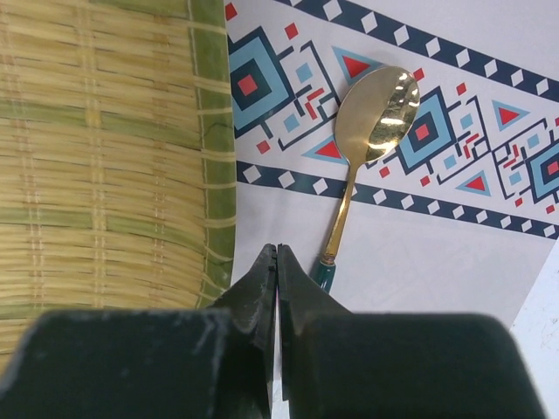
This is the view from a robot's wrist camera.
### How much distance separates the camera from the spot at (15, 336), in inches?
About 6.2 inches.

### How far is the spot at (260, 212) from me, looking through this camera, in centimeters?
About 17.3 centimeters.

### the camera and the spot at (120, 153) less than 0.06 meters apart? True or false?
False.

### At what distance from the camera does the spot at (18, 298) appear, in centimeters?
About 15.2 centimeters.

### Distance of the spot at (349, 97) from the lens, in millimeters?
About 152 millimeters.

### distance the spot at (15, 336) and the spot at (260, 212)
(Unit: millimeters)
About 128 millimeters.

